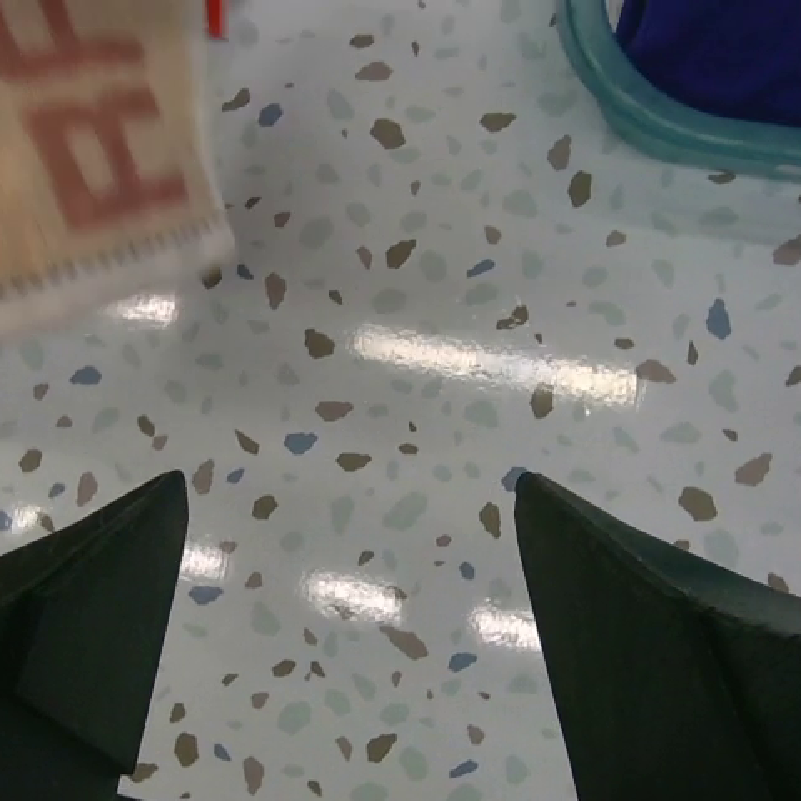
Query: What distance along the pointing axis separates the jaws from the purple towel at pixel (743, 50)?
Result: Approx. 27.6 cm.
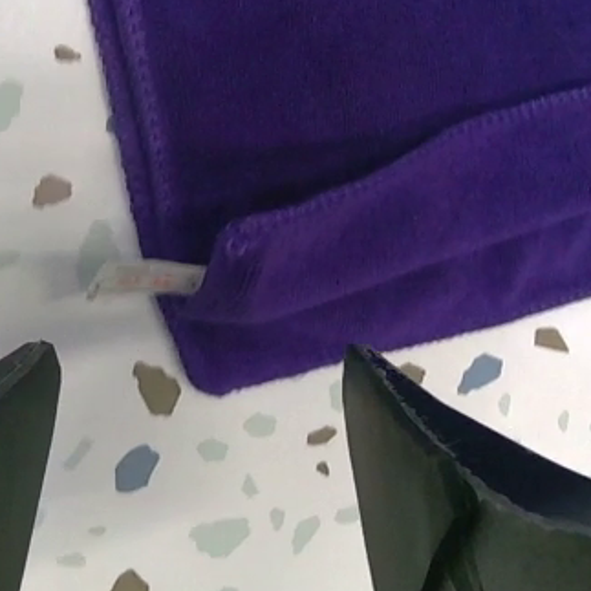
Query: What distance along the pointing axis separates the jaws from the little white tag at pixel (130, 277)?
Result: Approx. 3.8 cm.
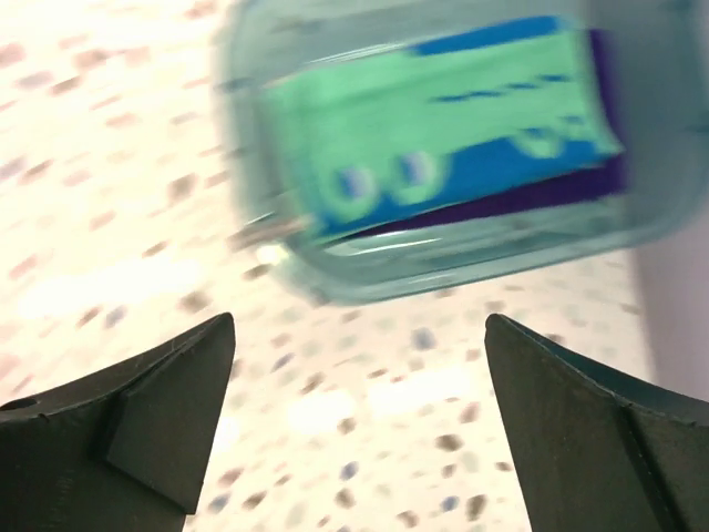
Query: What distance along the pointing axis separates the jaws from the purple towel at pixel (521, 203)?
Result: Approx. 21.0 cm.
